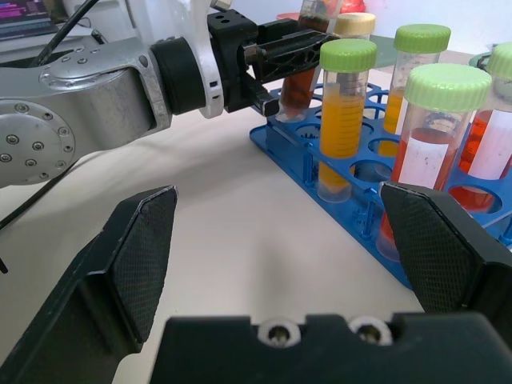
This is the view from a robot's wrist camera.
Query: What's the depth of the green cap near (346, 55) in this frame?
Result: 179 mm
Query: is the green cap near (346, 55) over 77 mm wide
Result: No
